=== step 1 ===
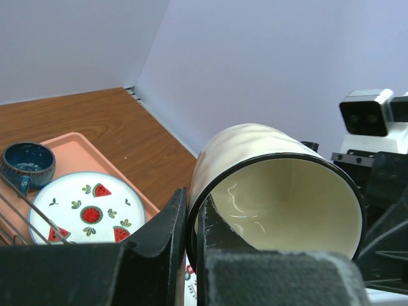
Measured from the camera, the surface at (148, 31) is 77.0 cm away.
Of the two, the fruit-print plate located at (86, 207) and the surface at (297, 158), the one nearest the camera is the surface at (297, 158).
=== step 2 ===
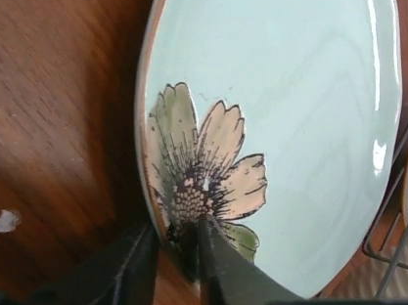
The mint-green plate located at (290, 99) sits 19.4 cm from the camera.
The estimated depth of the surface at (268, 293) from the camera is 7.6 cm.
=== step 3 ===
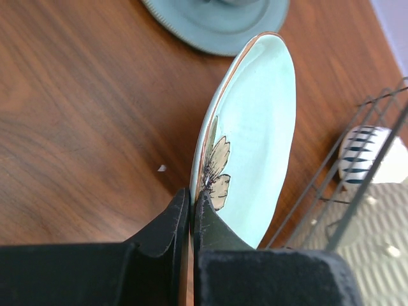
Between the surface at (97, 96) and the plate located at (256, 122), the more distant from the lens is the surface at (97, 96).
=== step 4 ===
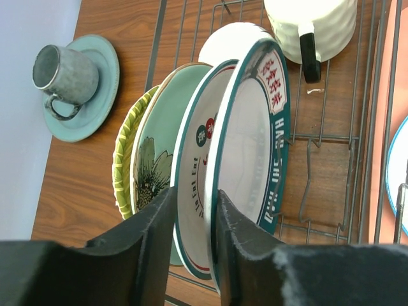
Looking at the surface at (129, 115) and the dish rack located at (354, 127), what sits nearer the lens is the surface at (129, 115).
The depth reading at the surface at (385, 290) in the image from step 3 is 20.6 cm.
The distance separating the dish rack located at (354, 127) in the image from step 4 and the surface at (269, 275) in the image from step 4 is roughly 30.0 cm.
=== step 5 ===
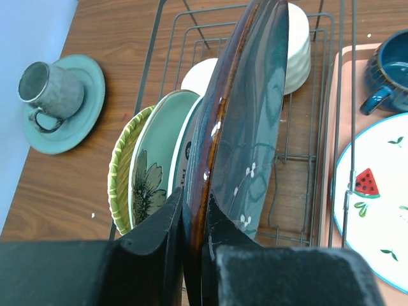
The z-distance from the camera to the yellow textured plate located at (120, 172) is 23.5 cm.
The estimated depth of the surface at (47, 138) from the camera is 50.8 cm.
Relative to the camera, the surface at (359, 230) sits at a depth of 28.6 cm.
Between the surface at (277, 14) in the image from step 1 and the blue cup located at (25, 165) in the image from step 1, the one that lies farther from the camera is the surface at (277, 14) in the image from step 1.
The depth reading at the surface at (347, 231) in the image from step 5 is 28.8 cm.
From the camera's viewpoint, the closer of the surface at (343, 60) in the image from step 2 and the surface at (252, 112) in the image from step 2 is the surface at (252, 112) in the image from step 2.
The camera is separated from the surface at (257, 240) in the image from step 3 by 22.7 cm.
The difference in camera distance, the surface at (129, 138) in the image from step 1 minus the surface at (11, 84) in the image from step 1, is 15.9 cm.
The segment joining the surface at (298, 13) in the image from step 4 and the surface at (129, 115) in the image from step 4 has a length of 18.0 cm.
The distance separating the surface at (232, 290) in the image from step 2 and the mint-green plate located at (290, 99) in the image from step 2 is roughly 13.4 cm.
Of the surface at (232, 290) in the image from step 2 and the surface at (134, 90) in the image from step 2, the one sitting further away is the surface at (134, 90) in the image from step 2.
